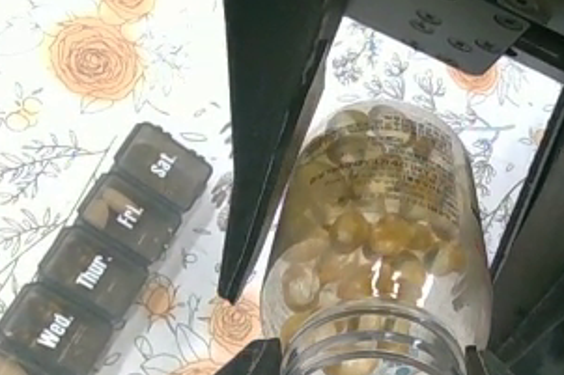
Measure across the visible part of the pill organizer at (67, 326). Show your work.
Real size ≈ 4.1 cm
Endpoints: (18, 294), (105, 352)
Size in pixels = sqrt((105 - 18)^2 + (352 - 294)^2) = 105 px
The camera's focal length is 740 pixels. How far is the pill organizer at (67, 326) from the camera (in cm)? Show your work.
Distance = focal length * real size / size in pixels = 740 * 4.1 / 105 = 28.9 cm
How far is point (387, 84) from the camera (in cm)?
41.9
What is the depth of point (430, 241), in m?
0.154
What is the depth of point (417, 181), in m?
0.165
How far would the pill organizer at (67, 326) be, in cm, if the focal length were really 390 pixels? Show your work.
Distance = focal length * real size / size in pixels = 390 * 4.1 / 105 = 15.2 cm
